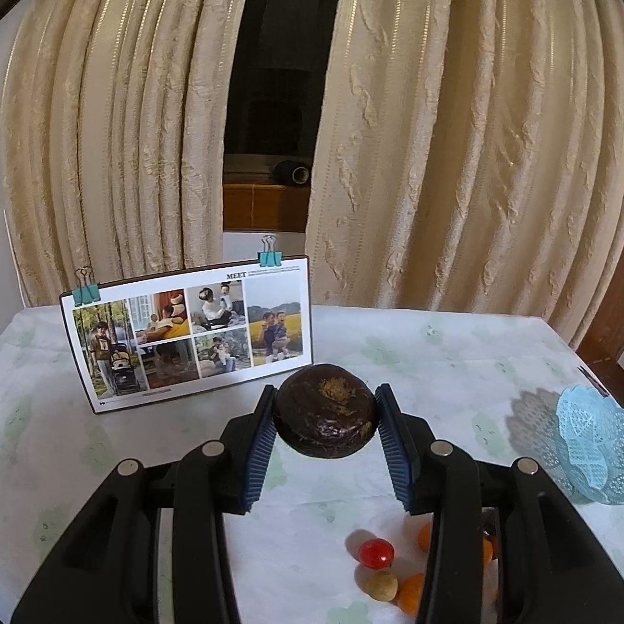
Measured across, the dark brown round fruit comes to 0.039 meters.
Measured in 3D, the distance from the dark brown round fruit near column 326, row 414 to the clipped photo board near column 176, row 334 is 0.254 meters.
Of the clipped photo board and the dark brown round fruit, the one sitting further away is the clipped photo board.
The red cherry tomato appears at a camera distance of 0.178 meters.
